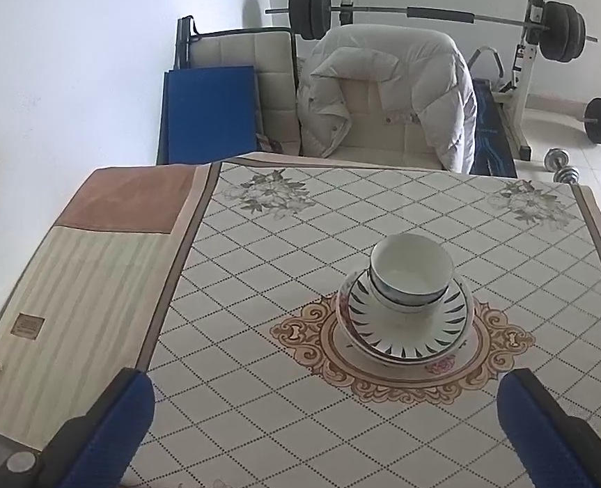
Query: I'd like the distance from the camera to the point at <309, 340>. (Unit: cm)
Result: 62.4
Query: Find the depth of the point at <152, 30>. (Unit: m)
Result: 1.132
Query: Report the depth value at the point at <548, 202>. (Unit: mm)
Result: 773
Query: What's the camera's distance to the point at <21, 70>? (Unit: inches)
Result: 26.6
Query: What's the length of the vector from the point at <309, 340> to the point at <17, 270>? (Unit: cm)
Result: 62.4
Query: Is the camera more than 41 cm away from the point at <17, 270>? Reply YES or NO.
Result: YES.
